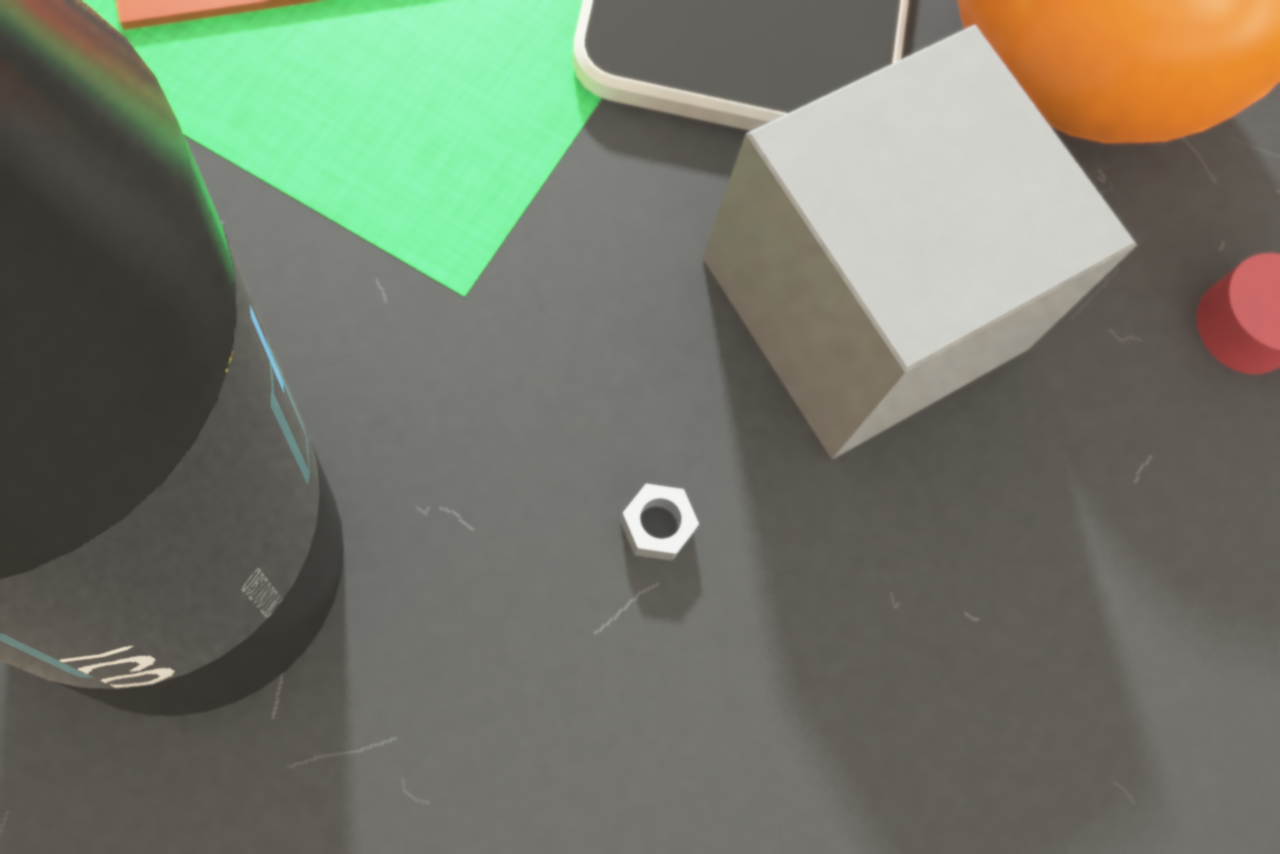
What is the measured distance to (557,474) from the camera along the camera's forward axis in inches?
10.35

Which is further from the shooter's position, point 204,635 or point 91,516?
point 204,635

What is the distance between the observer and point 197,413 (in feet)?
0.451

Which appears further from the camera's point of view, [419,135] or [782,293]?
[419,135]

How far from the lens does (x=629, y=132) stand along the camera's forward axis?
0.289 m

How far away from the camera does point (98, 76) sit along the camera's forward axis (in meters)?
0.113

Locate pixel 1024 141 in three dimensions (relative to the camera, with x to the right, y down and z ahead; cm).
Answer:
(7.0, -5.2, 23.9)

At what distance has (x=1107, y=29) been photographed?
250 mm

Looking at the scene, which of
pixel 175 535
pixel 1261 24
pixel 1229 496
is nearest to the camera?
pixel 175 535

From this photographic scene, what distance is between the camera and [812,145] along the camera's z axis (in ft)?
0.767

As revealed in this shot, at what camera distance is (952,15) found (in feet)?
1.013

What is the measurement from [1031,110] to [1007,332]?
0.134 feet

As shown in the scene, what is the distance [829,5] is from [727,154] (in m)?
0.042

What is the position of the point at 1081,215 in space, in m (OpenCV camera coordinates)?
(0.079, -0.038, 0.235)

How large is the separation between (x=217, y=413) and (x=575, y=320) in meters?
0.136

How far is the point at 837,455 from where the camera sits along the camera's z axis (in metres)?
0.269

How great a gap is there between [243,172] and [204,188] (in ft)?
0.486

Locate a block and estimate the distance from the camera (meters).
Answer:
(906, 237), 0.230 meters
